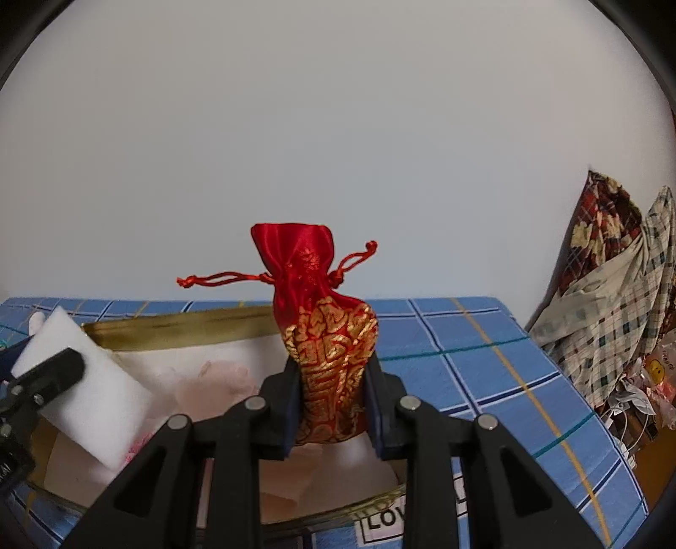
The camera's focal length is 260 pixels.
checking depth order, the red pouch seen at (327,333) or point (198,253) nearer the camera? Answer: the red pouch seen at (327,333)
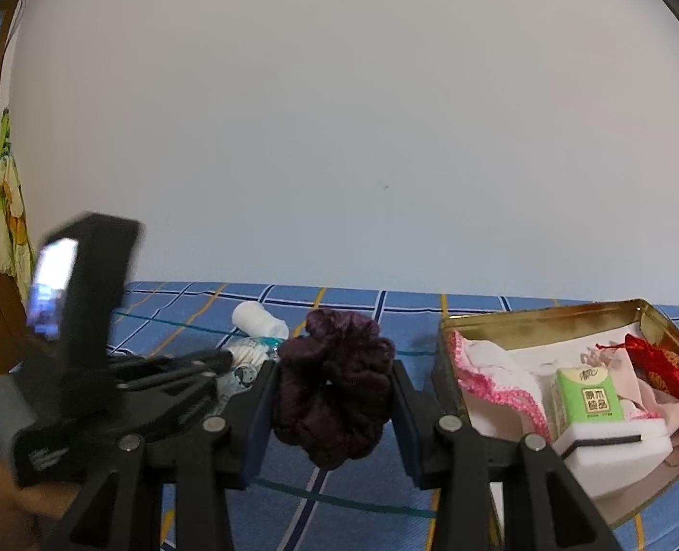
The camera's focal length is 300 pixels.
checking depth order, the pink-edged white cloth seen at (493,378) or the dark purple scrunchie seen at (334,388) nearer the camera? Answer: the dark purple scrunchie
